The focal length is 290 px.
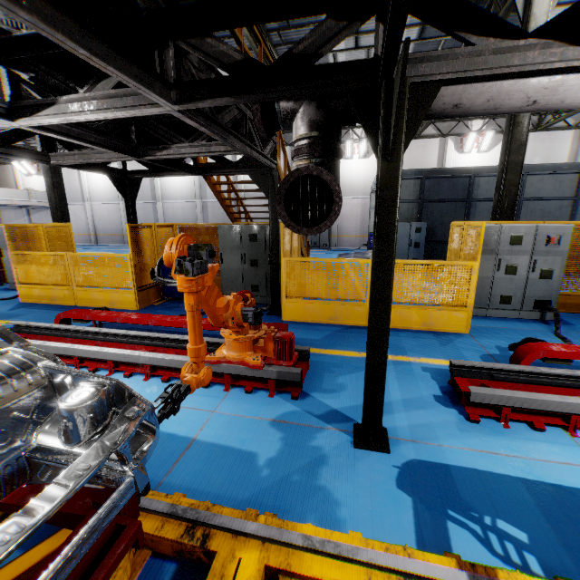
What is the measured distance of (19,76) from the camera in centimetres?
331

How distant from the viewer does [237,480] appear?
2.65 meters

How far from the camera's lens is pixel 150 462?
2.86 metres

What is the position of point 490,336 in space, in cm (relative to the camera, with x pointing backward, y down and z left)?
(-587, 94, -406)

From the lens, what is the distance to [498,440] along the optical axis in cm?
311

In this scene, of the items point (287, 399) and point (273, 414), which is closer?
point (273, 414)

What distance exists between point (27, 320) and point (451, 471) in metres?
9.00

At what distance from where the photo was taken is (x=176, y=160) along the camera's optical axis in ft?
20.4

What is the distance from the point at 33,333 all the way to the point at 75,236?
30.2m

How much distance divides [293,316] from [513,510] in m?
4.94

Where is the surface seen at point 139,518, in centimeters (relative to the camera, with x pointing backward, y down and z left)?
(-210, 166, 109)

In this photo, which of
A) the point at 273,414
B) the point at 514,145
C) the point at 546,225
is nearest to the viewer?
the point at 273,414

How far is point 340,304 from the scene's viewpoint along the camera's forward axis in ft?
21.4

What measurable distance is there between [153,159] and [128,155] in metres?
0.41

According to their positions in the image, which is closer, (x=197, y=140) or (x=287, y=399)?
(x=287, y=399)

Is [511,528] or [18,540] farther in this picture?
[511,528]

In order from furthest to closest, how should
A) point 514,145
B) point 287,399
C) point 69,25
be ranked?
1. point 514,145
2. point 287,399
3. point 69,25

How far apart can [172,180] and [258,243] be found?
2220 centimetres

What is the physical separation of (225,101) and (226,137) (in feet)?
4.90

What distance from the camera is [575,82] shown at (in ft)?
7.44

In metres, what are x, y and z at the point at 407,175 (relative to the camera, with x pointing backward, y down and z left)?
(-13.22, -5.23, -5.35)

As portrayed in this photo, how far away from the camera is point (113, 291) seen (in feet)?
25.6

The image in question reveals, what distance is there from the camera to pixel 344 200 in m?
23.2
